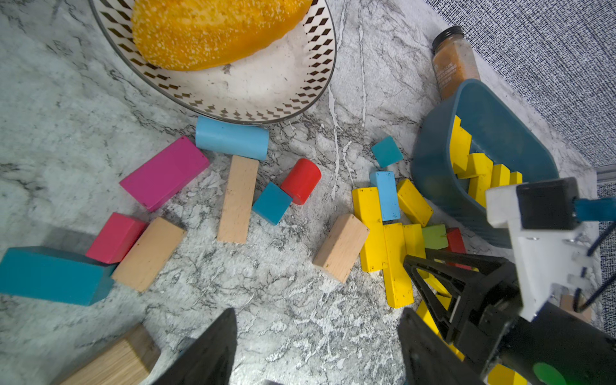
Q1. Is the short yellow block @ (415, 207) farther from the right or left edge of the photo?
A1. Left

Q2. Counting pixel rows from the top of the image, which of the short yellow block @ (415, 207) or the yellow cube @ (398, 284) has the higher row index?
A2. The yellow cube

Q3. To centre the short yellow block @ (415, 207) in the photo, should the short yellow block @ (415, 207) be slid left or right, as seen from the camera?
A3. Left

